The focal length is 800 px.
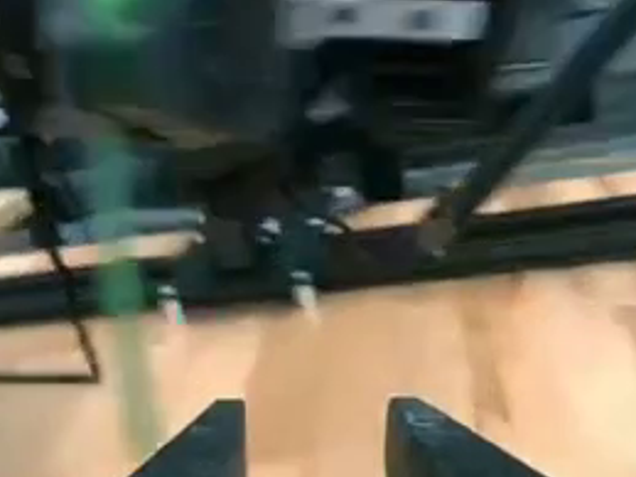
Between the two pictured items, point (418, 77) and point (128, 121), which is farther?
point (418, 77)

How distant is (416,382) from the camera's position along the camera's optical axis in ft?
1.599

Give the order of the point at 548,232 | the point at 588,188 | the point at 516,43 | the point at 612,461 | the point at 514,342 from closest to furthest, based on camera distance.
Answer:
the point at 516,43, the point at 612,461, the point at 514,342, the point at 548,232, the point at 588,188

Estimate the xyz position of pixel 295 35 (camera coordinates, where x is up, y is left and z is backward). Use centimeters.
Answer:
(5.1, 0.6, -20.8)

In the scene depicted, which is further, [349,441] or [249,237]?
[249,237]

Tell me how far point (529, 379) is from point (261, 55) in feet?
1.104

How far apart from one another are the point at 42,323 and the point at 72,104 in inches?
21.83

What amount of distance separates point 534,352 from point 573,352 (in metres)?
0.022

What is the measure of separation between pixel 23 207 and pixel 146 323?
173 millimetres

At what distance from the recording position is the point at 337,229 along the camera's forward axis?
0.669 m

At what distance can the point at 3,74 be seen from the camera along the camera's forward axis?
190mm

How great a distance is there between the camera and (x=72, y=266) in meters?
0.710

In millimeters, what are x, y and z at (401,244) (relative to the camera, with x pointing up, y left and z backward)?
(-6, -62, -625)

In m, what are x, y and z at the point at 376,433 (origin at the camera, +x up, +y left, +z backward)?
(-0.109, -0.032, -0.444)

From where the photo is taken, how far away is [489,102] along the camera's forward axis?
22.0cm

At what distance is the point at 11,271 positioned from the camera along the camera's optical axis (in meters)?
0.754

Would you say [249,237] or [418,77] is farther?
[249,237]

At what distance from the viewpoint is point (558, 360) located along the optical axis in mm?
486

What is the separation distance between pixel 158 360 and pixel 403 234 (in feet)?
0.704

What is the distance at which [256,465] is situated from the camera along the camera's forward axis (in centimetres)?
43.2

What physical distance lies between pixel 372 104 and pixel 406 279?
0.397m

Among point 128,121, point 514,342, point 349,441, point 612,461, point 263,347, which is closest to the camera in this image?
point 128,121

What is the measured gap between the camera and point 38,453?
473 mm
